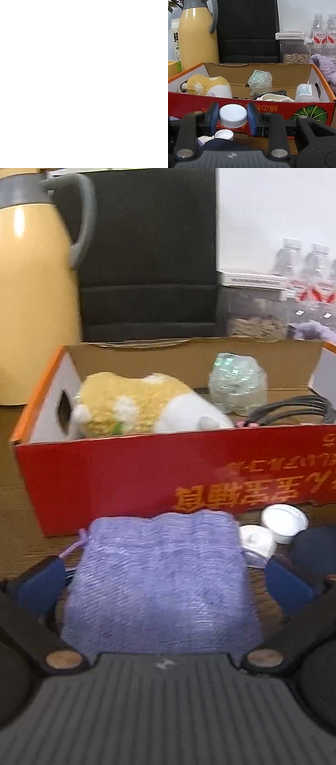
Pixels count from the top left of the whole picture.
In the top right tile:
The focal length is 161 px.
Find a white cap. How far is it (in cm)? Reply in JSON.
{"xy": [233, 116], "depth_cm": 11.9}
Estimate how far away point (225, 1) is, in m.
0.603
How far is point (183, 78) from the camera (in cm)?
38.9
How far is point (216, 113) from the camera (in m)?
0.116
